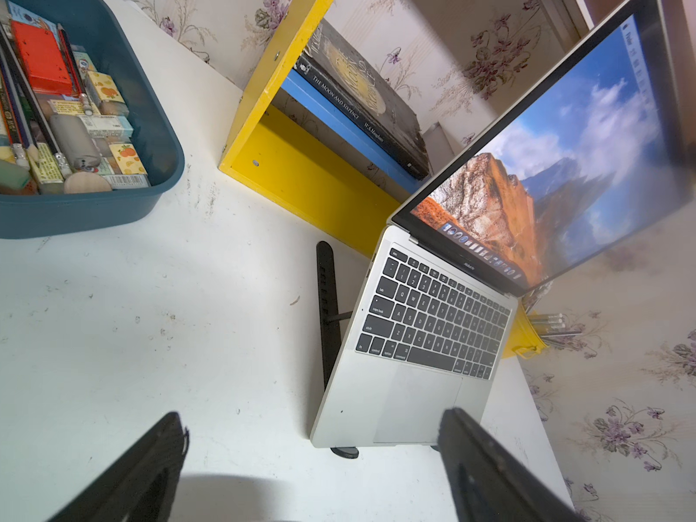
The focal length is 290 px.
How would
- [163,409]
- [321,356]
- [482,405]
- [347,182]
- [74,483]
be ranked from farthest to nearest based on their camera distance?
1. [347,182]
2. [482,405]
3. [321,356]
4. [163,409]
5. [74,483]

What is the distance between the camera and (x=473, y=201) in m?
0.283

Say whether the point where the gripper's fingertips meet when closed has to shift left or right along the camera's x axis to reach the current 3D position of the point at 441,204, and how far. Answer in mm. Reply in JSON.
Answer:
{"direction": "right", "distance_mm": 94}

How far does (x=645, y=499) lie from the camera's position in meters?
0.650

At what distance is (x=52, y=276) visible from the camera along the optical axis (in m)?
0.196

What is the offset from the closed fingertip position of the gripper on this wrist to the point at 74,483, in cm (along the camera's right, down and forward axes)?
(-15.8, 8.0, 6.9)

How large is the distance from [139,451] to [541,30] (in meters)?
0.690

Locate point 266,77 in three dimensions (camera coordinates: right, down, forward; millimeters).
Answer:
(-89, -186, 307)

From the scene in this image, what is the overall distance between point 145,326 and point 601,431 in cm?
93.2

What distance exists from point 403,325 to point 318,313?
0.111m

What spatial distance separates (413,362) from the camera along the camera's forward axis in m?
0.338

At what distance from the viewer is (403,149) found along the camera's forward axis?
380 millimetres

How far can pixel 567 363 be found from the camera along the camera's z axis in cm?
80.2

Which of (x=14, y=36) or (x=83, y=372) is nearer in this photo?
(x=83, y=372)

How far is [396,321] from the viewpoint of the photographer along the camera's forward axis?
12.30 inches

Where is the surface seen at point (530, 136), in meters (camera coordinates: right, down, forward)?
(0.138, -0.089, 0.239)

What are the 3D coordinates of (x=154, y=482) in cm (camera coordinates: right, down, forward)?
(-5.1, 5.5, 7.3)

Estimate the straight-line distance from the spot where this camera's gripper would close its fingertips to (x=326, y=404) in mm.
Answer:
198

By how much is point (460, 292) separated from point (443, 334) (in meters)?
0.052

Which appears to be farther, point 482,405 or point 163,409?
point 482,405

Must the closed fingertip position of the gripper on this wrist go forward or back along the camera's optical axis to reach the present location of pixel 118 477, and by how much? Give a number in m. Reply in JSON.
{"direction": "back", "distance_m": 0.033}

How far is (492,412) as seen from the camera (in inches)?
22.64

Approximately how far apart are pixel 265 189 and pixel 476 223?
0.858 feet

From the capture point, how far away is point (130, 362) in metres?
0.209

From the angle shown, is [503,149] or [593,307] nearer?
[503,149]

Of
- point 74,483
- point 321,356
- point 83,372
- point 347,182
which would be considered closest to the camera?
point 74,483

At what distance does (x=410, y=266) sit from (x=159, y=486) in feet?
0.873
